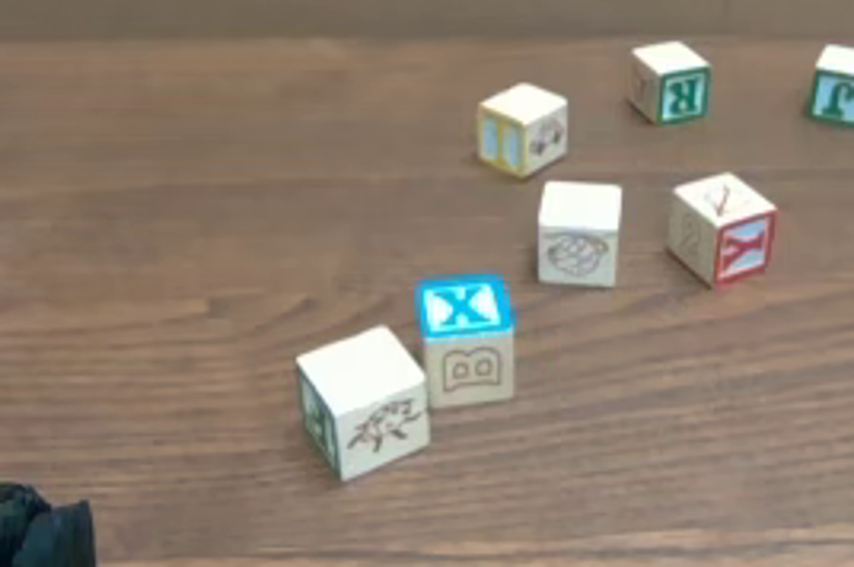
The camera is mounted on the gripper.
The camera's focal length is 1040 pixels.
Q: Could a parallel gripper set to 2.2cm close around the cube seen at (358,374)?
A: no
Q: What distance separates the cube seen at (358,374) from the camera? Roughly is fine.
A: 32cm
